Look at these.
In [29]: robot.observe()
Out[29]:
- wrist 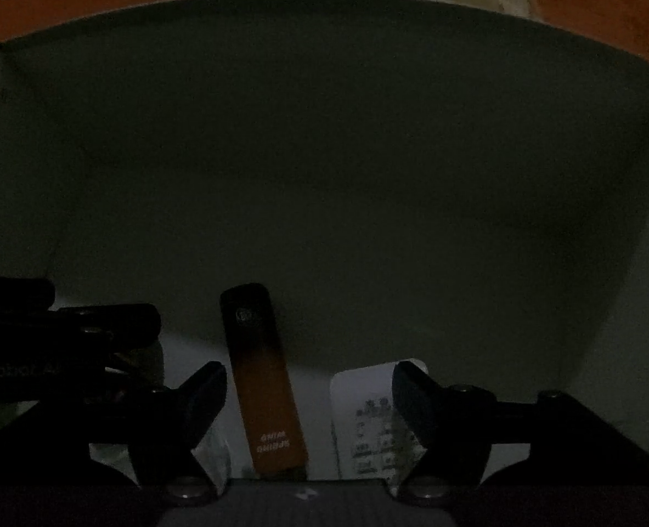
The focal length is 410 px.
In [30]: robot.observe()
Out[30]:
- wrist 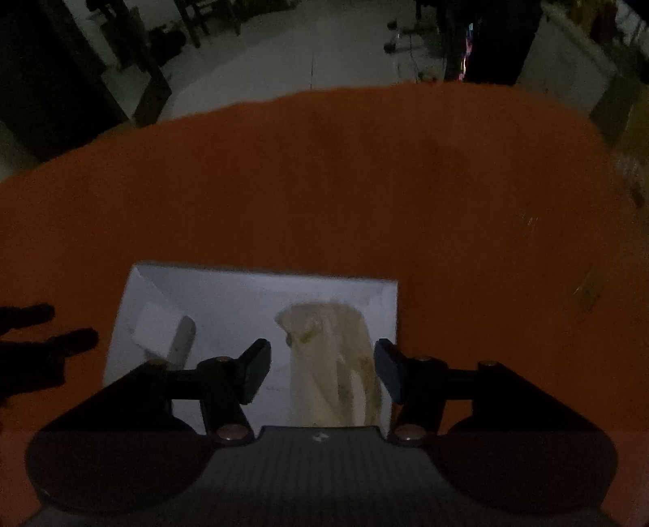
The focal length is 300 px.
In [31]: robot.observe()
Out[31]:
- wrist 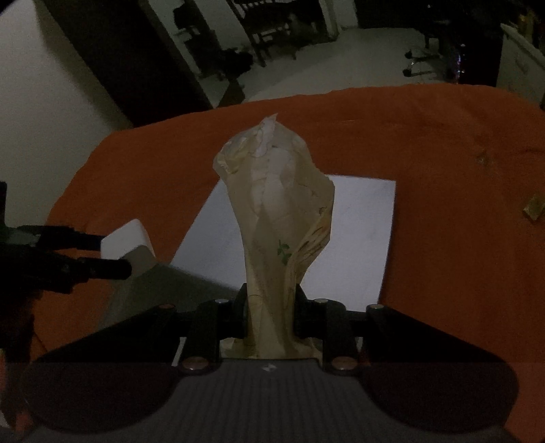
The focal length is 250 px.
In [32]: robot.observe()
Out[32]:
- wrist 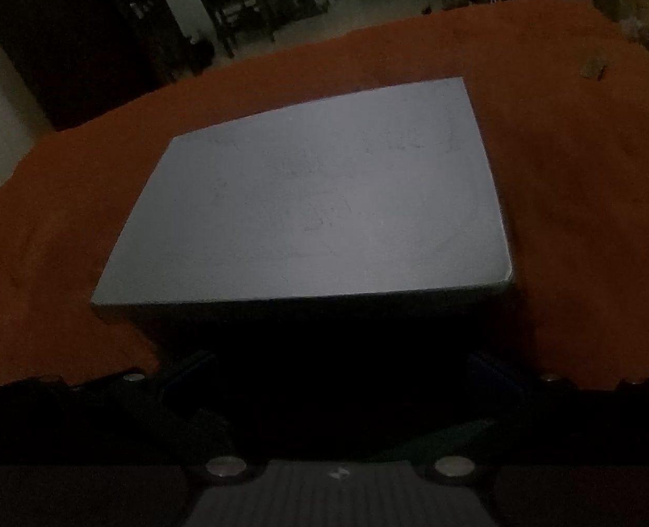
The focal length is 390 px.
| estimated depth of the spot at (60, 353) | 44cm |
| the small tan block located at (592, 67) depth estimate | 54cm |
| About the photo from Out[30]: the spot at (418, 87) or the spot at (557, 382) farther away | the spot at (418, 87) |
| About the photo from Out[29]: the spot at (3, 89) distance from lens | 18cm |
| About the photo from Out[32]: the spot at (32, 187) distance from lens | 90cm |
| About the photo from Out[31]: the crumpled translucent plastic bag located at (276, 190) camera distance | 9cm |
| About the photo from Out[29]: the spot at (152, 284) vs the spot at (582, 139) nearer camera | the spot at (582, 139) |
